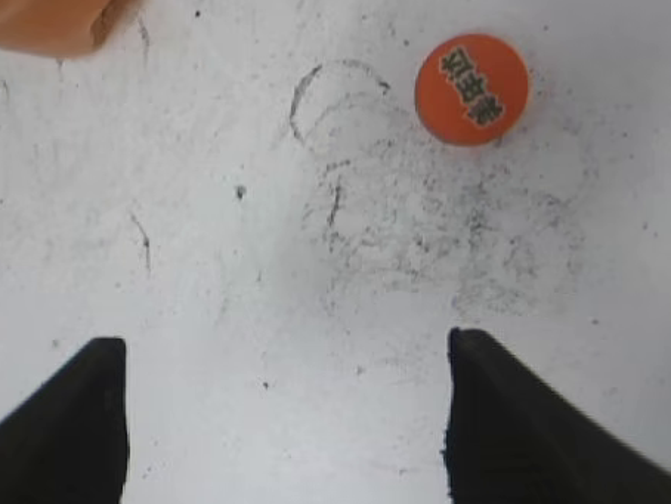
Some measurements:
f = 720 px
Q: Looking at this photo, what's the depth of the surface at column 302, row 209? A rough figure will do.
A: I'd say 21 centimetres.
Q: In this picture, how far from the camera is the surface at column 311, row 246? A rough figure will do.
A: The surface at column 311, row 246 sits about 21 centimetres away.
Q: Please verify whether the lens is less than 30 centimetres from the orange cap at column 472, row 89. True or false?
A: true
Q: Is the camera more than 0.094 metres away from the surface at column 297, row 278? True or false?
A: true
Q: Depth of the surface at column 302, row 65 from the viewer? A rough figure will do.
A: Depth: 21 centimetres.
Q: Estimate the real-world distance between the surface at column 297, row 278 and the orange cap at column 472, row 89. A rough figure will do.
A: I'd say 7 centimetres.
